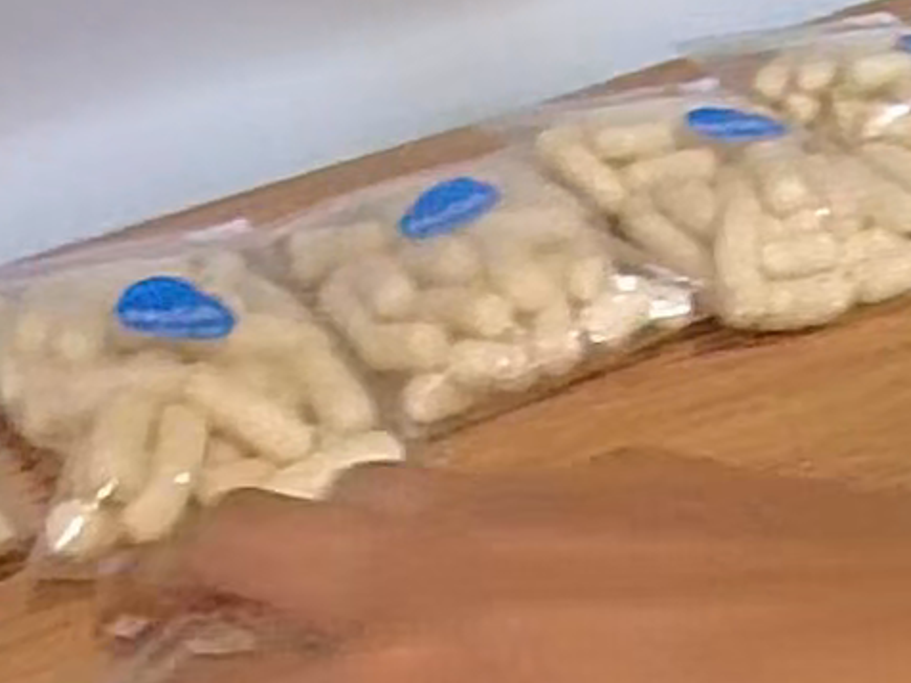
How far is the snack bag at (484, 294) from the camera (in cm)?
38.5
